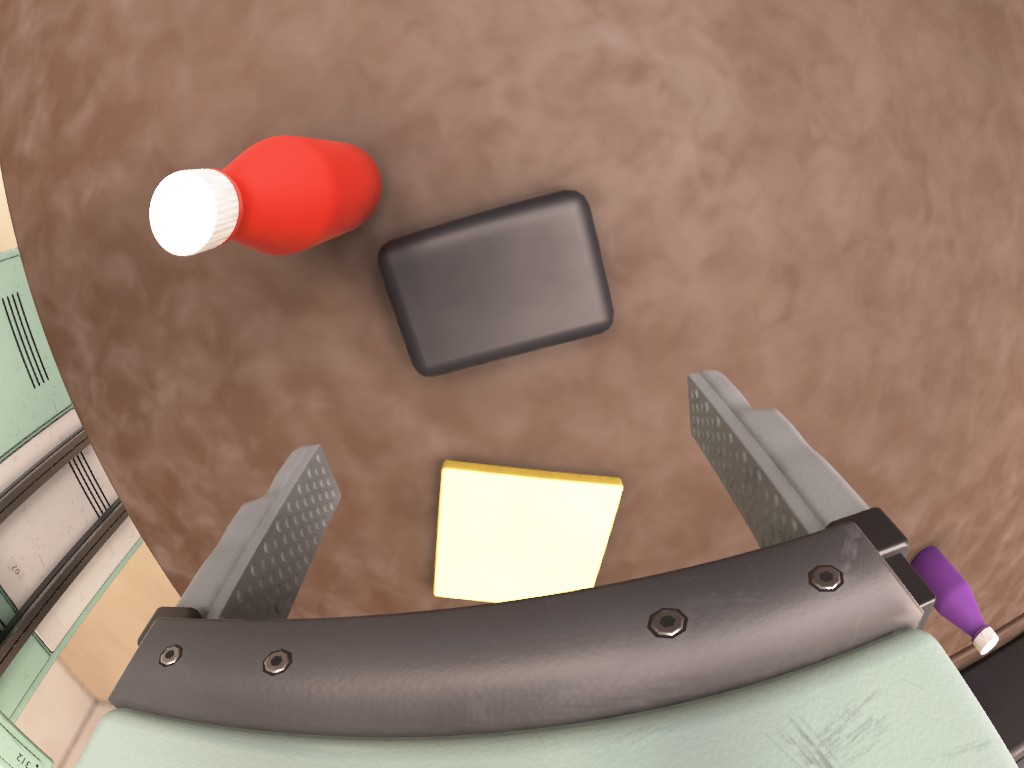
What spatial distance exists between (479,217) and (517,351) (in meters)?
0.082

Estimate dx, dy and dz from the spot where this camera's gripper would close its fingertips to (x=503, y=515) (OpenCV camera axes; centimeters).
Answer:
(-0.4, 7.9, 21.7)

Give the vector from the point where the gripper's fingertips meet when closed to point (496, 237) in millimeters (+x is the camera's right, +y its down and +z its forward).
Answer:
(-6, -98, 129)

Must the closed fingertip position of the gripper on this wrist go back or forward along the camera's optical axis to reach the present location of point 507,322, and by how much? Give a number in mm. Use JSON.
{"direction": "forward", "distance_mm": 149}

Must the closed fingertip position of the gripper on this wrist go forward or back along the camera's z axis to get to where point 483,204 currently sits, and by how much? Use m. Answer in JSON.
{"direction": "forward", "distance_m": 0.146}

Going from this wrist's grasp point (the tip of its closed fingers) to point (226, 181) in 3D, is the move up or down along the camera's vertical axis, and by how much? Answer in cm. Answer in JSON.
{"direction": "up", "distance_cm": 8.3}

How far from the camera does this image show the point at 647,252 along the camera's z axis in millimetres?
309

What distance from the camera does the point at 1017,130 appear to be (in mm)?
253

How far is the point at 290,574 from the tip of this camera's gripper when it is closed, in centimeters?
7.1

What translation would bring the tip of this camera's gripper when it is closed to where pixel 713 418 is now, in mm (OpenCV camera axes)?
(53, -8, -27)

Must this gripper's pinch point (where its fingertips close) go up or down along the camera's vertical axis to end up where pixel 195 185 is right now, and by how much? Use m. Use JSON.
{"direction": "up", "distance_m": 0.078}

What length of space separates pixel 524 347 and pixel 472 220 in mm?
81

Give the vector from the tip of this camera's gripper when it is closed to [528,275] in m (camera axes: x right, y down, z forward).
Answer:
(0.012, -0.078, 0.138)

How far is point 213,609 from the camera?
0.286ft

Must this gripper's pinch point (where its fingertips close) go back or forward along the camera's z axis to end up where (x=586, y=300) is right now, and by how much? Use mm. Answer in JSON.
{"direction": "forward", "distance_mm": 144}

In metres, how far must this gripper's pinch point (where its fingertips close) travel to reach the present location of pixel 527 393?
0.195

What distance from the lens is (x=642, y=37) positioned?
0.256m

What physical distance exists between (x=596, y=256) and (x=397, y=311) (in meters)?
0.120

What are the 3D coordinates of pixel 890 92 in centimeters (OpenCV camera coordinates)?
(26.6, -20.5, 25.7)

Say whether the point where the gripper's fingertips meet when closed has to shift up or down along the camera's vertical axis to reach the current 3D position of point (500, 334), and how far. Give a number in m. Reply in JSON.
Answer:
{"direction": "up", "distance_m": 0.045}
